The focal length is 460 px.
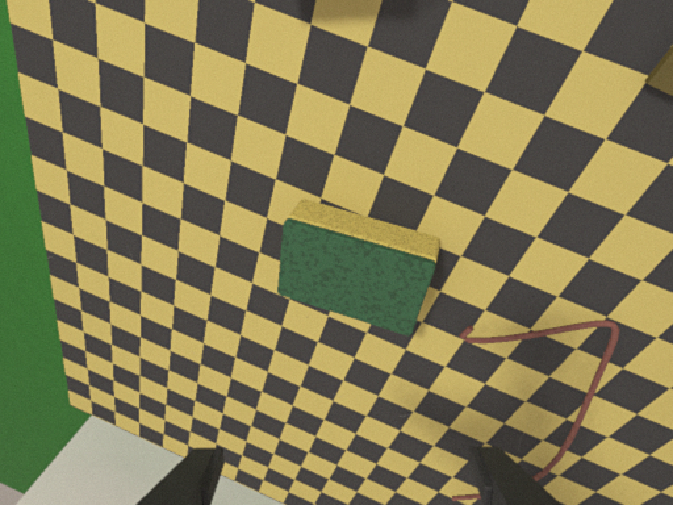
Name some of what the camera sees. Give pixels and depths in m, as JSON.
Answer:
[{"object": "sponge", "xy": [356, 266], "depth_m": 0.289}]

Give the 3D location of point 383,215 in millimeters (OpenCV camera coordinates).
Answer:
(30, -24, 302)

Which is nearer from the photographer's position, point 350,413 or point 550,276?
point 550,276

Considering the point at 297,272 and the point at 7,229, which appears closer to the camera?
the point at 297,272

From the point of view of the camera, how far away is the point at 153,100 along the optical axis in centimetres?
30.4

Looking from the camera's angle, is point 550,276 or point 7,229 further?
point 7,229

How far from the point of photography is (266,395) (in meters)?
0.453

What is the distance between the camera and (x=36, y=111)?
338mm

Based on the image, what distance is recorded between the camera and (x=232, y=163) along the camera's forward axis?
0.314 m

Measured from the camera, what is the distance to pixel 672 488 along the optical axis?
36.3cm

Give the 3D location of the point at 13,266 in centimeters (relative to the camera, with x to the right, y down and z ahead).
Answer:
(-148.1, 6.3, 211.8)

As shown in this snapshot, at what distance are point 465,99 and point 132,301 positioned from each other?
1.128 ft

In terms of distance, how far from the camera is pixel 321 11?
0.244 meters

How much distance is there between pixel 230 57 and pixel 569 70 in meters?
0.184

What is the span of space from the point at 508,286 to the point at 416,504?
303 millimetres

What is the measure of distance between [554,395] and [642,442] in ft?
0.247

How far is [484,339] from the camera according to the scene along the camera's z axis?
0.331 meters

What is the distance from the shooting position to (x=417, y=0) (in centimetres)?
22.8
